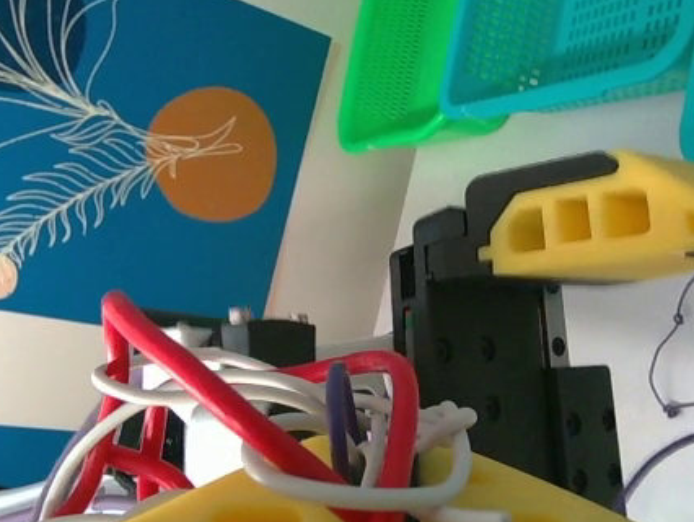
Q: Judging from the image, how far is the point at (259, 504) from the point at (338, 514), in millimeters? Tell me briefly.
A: Just about 9 mm.
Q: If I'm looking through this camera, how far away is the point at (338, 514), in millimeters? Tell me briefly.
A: It's 69 mm away.
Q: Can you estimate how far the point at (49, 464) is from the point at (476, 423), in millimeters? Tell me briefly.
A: Around 691 mm.
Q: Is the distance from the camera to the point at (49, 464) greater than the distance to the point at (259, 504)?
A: Yes.
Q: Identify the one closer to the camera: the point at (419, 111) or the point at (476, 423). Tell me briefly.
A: The point at (476, 423) is the nearer one.
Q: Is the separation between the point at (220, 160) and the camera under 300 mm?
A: No.
